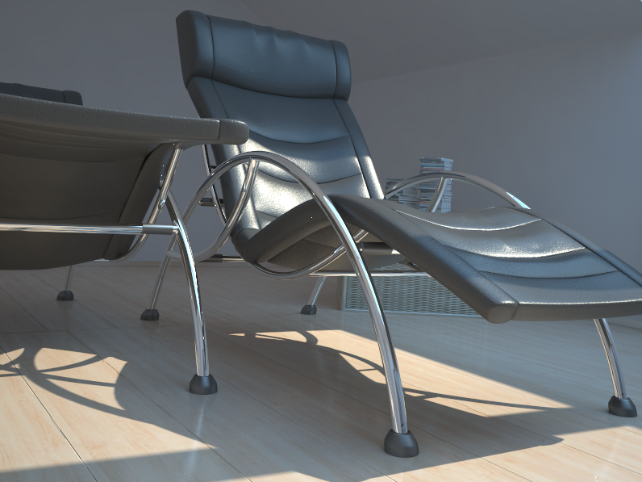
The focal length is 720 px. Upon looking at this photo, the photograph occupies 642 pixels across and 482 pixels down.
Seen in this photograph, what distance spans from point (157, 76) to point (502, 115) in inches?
95.8

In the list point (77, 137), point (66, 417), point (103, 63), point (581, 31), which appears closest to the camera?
point (77, 137)

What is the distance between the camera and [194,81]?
8.97 feet

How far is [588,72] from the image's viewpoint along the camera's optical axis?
12.4ft

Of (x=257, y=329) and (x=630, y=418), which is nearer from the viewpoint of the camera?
(x=630, y=418)

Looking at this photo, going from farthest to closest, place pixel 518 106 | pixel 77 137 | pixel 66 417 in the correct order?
pixel 518 106
pixel 66 417
pixel 77 137

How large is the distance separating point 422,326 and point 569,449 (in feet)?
5.26

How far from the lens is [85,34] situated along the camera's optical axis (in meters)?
4.84

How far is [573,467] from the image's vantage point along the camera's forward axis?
4.90ft

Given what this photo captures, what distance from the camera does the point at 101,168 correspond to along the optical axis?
6.63 feet

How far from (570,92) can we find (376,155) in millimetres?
1844

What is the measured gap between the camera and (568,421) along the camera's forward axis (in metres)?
1.83

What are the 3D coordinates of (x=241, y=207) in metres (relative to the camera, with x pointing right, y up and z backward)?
(-0.25, 0.11, -2.26)

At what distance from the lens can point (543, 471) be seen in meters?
1.46

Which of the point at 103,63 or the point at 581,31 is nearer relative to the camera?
the point at 581,31

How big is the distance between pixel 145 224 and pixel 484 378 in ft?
3.76

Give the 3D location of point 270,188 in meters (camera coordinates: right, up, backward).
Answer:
(-0.18, 0.19, -2.57)

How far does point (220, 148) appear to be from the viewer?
2.55m

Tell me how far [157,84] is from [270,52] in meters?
2.42

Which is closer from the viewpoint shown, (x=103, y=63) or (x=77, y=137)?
(x=77, y=137)

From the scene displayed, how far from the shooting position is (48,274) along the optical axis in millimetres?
4350

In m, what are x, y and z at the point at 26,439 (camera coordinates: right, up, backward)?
(-0.61, -0.41, -1.50)

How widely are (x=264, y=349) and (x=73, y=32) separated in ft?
10.6
